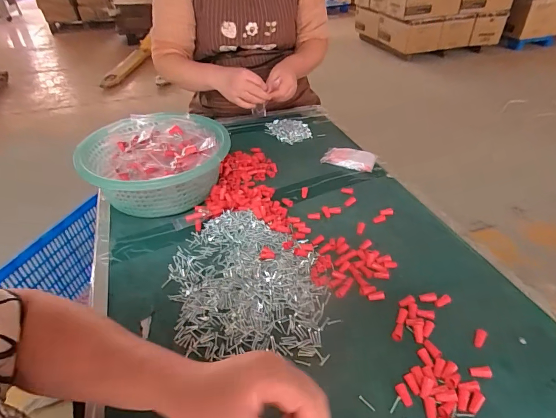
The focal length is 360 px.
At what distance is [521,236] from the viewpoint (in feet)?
6.404

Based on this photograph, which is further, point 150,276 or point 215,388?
point 150,276

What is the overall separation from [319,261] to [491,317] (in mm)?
244

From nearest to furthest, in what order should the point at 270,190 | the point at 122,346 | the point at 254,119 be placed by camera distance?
the point at 122,346
the point at 270,190
the point at 254,119

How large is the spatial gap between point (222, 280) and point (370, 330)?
0.222m

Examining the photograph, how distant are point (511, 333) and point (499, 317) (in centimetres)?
2.5

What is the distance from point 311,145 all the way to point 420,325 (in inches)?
21.52

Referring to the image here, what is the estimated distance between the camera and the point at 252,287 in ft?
1.698

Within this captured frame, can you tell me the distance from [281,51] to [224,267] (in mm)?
788

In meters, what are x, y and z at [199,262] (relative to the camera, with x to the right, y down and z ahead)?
(-0.127, 0.085, 0.573)

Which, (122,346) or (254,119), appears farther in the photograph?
(254,119)

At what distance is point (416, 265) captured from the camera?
0.556 meters

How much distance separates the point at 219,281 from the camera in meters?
0.534

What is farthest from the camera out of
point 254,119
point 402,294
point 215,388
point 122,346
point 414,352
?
point 254,119

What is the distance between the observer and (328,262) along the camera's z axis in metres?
0.557

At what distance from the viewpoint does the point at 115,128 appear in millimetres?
747

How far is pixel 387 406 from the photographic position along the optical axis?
1.272ft

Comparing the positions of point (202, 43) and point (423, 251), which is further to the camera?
point (202, 43)

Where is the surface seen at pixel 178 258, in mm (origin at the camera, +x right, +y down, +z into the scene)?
(-163, 80, 582)

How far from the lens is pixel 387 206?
2.215 ft

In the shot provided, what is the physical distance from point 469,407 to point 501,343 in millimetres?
109

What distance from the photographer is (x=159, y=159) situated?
0.672m

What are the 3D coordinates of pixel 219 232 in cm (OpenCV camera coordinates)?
(-10.2, 4.1, 62.1)
